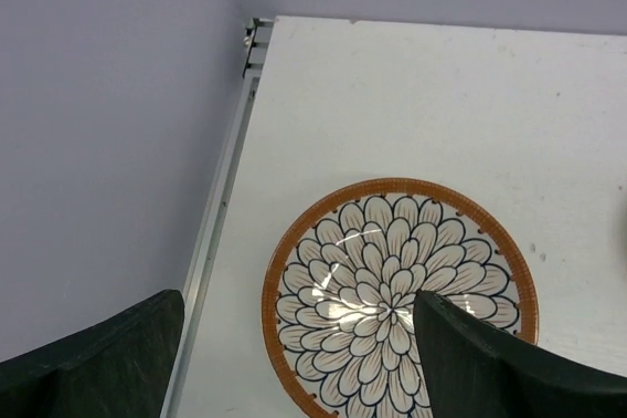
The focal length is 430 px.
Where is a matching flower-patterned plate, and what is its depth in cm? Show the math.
Location: (382, 240)
Endpoints: (300, 408), (482, 209)
Apparent size = sqrt((482 - 300)^2 + (408 - 209)^2) = 270 px
Physical size ≈ 20.1 cm
Distance = focal length * physical size / apparent size = 430 * 20.1 / 270 = 32.0 cm
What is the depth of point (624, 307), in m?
0.362
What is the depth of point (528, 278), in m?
0.309
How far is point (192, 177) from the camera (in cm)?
44.3
